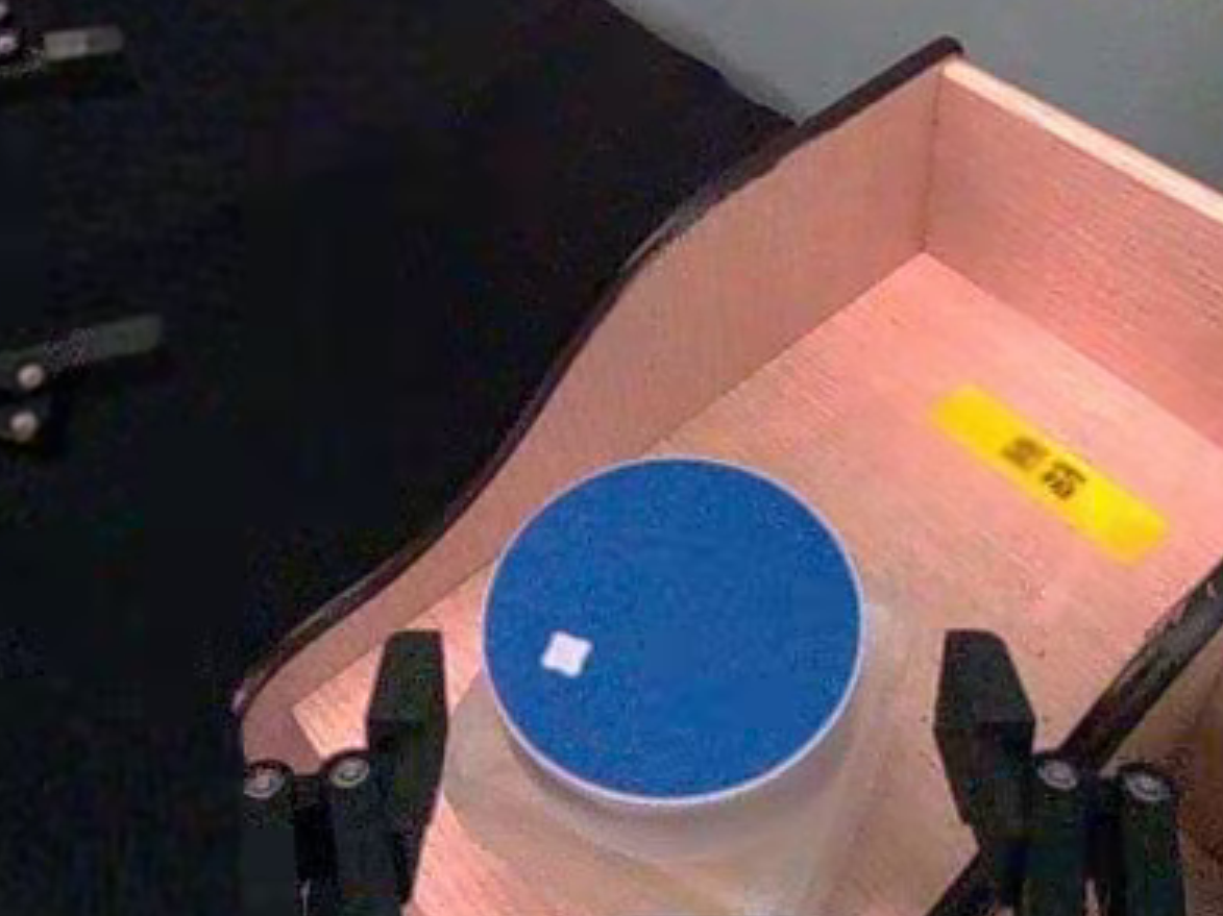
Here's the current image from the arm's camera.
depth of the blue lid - 16.7 centimetres
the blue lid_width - 5.1 centimetres
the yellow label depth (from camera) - 24.6 centimetres
